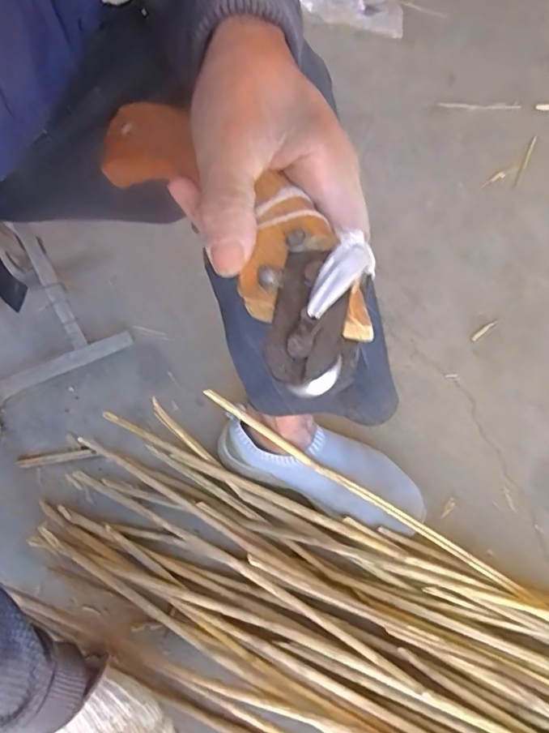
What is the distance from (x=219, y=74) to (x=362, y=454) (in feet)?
1.661

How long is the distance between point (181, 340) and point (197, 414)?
0.139m

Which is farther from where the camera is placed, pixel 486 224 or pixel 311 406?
pixel 486 224

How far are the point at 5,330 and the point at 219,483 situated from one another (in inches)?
19.20

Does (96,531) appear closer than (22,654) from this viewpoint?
No

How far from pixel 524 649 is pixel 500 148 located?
867 millimetres

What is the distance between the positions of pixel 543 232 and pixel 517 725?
72.3cm

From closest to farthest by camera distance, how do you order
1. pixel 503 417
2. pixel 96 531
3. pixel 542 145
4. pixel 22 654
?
1. pixel 22 654
2. pixel 96 531
3. pixel 503 417
4. pixel 542 145

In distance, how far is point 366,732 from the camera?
1.710 ft

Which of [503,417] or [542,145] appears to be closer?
[503,417]

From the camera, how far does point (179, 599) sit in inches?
23.21

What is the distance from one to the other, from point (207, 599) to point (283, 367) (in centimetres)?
46.9

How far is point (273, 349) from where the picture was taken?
210 millimetres

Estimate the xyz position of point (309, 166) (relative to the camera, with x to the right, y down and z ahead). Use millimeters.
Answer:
(15, -87, 231)

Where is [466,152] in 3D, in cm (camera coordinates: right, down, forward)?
(36.3, -40.4, 99.9)

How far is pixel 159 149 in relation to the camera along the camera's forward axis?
0.288 metres

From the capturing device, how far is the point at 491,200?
37.02 inches

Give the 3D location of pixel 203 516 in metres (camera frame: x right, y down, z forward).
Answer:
(-0.086, 0.182, 0.639)

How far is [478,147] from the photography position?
1.007 m

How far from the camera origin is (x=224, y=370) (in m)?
0.816

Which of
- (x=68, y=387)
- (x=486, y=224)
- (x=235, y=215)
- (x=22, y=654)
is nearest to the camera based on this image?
(x=235, y=215)

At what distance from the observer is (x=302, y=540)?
625mm

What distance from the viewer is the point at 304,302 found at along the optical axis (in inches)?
8.14
